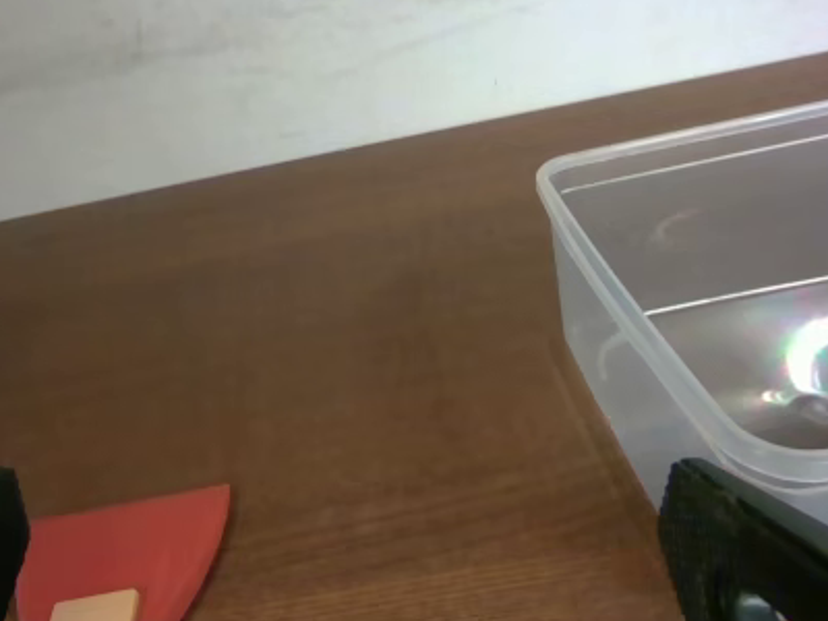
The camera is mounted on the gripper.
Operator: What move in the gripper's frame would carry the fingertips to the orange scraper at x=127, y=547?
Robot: Left by 9.4 centimetres, down by 16.3 centimetres and forward by 13.1 centimetres
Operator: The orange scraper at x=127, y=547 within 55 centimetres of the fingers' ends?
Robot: Yes
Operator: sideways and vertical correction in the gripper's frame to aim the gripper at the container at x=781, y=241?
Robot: Right by 21.9 centimetres and down by 6.7 centimetres
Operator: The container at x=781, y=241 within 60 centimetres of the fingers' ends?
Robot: Yes
